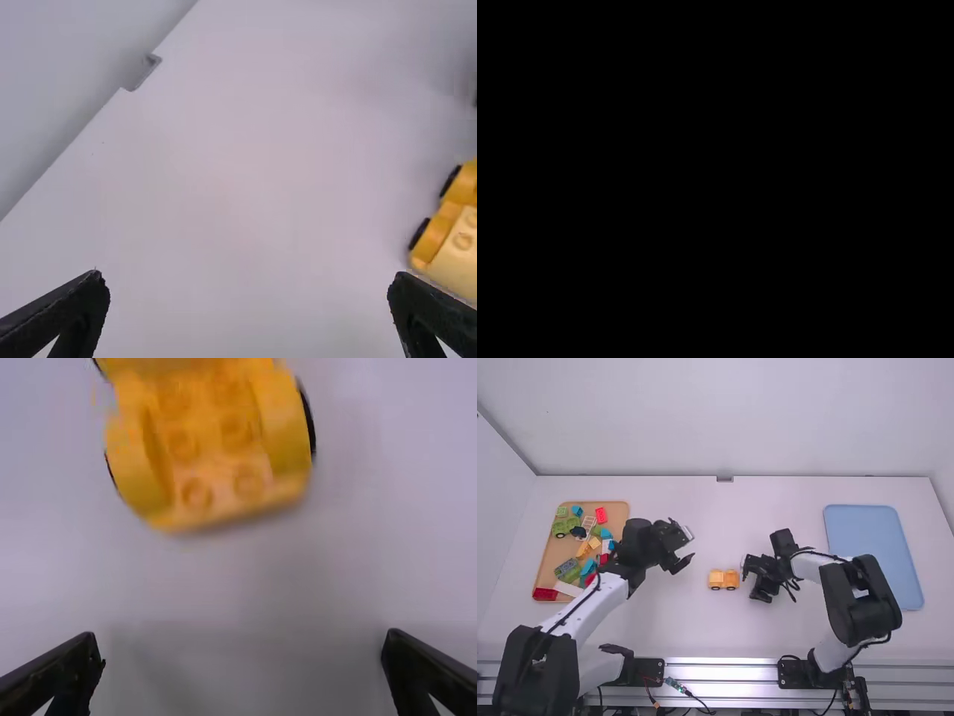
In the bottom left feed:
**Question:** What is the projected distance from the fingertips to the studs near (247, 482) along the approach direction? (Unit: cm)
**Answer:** 1.6

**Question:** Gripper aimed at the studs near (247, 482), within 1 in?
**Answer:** No.

